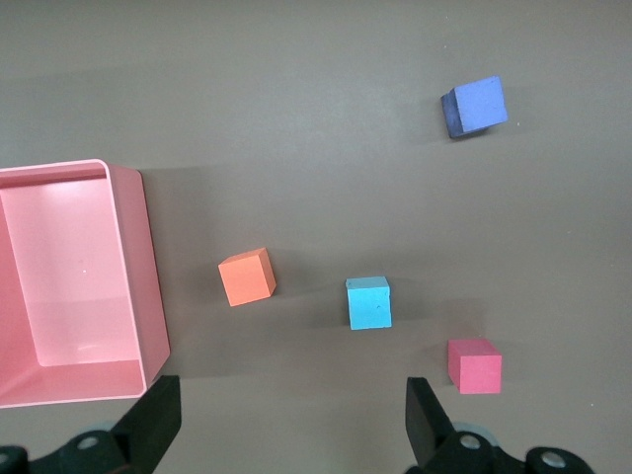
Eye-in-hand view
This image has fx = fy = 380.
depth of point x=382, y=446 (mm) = 631
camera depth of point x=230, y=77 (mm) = 547
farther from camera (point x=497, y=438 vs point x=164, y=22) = point x=497, y=438
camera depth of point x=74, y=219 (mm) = 583
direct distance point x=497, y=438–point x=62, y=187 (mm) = 795
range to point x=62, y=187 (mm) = 576
